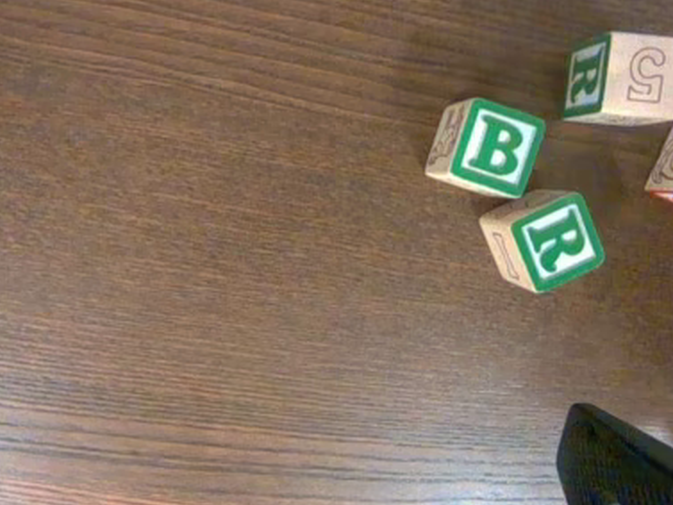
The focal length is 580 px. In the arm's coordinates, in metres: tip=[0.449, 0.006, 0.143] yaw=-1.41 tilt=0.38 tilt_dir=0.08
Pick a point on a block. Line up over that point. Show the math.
Block: at (625, 65)
Going straight down, the gripper lands at: (268, 289)
Offset right in the picture: about 0.131 m
Offset up in the picture: about 0.088 m
Picture right, in the arm's axes = (cos(yaw), sin(yaw)) = (cos(-1.41), sin(-1.41)) = (0.160, -0.987)
Picture up, in the arm's axes = (-sin(yaw), cos(yaw)) = (0.987, 0.160)
Move = offset right * picture right + offset up * picture up = 0.131 * (0.160, -0.987) + 0.088 * (0.987, 0.160) = (0.108, -0.115) m
Target = tip + move = (0.449, 0.006) + (0.108, -0.115) = (0.557, -0.109) m
Length of the move = sqrt(0.108^2 + (-0.115)^2) = 0.158 m
Already lined up (within 0.02 m)? 0.158 >= 0.02, so no
